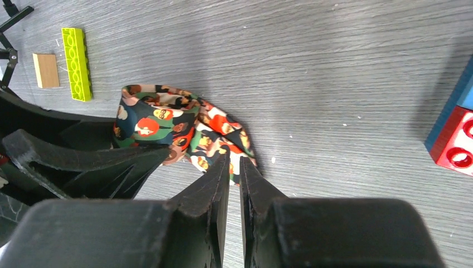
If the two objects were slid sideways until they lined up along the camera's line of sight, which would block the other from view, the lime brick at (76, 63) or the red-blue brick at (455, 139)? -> The red-blue brick.
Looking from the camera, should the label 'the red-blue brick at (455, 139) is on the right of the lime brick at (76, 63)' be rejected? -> No.
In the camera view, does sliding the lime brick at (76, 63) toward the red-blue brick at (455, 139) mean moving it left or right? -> Right.
